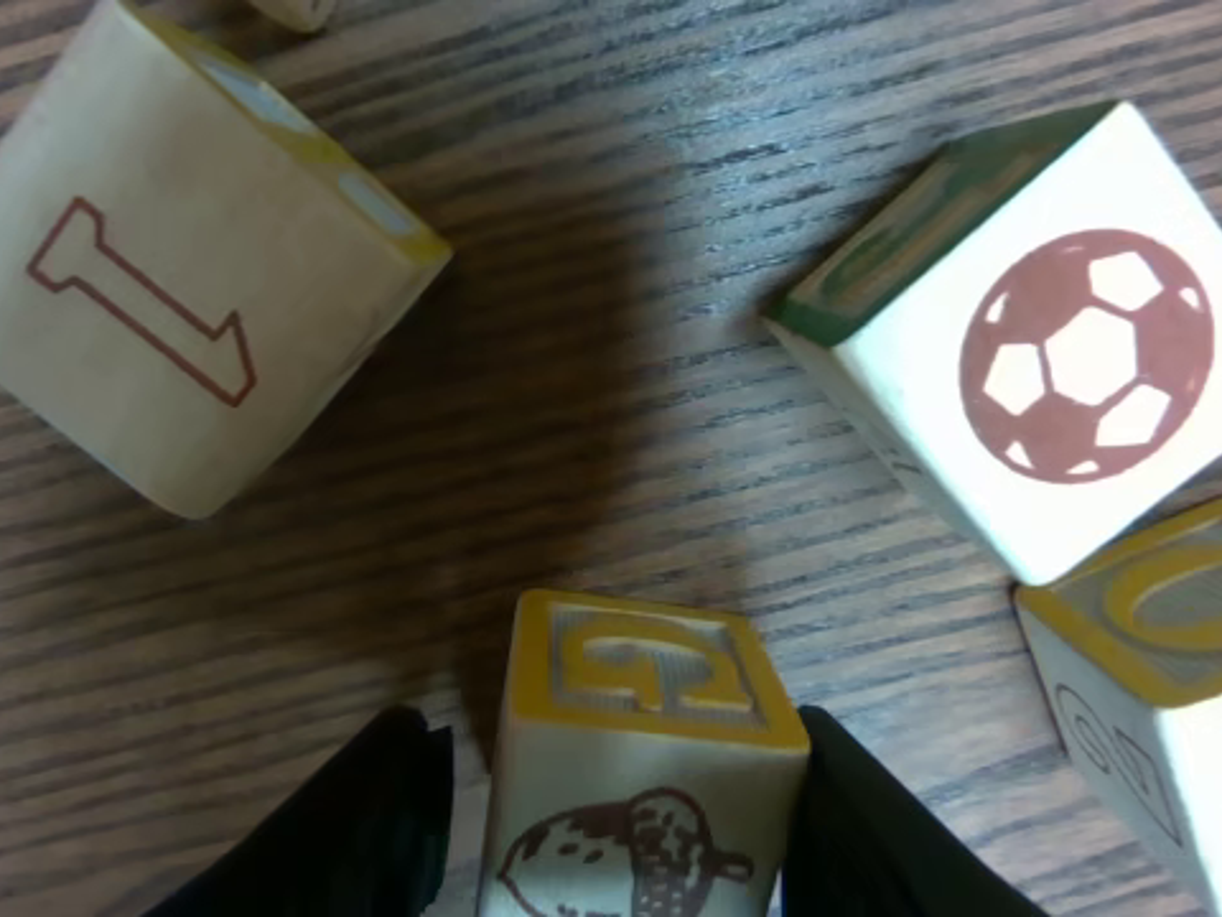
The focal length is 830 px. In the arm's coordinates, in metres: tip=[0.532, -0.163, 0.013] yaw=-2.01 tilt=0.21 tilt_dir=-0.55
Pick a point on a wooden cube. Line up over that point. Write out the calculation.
Wooden cube: pixel (653, 739)
Going straight down, the gripper lands at: (576, 753)
Gap right in the image ~ 0.007 m
Gap up in the image ~ 0.012 m
Image right, in the arm's axes = (cos(yaw), sin(yaw)) = (cos(-2.01), sin(-2.01)) = (-0.425, -0.905)
Image up, in the arm's axes = (-sin(yaw), cos(yaw)) = (0.905, -0.425)
Move = gap right * image right + gap up * image up = 0.007 * (-0.425, -0.905) + 0.012 * (0.905, -0.425) = (0.008, -0.011) m
New position = tip + move = (0.532, -0.163) + (0.008, -0.011) = (0.540, -0.174) m
Length of the move = sqrt(0.008**2 + (-0.011)**2) = 0.014 m
Lined up to begin with (within 0.02 m)? 0.014 < 0.02, so yes
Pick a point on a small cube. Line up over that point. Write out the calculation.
Small cube: pixel (171, 268)
Going straight down, the gripper lands at: (576, 753)
Gap right in the image ~ -0.033 m
Gap up in the image ~ 0.054 m
Image right, in the arm's axes = (cos(yaw), sin(yaw)) = (cos(-2.01), sin(-2.01)) = (-0.425, -0.905)
Image up, in the arm's axes = (-sin(yaw), cos(yaw)) = (0.905, -0.425)
Move = gap right * image right + gap up * image up = -0.033 * (-0.425, -0.905) + 0.054 * (0.905, -0.425) = (0.063, 0.007) m
New position = tip + move = (0.532, -0.163) + (0.063, 0.007) = (0.595, -0.156) m
Length of the move = sqrt(0.063**2 + 0.007**2) = 0.063 m
Lined up to begin with (within 0.02 m)? 0.063 >= 0.02, so no
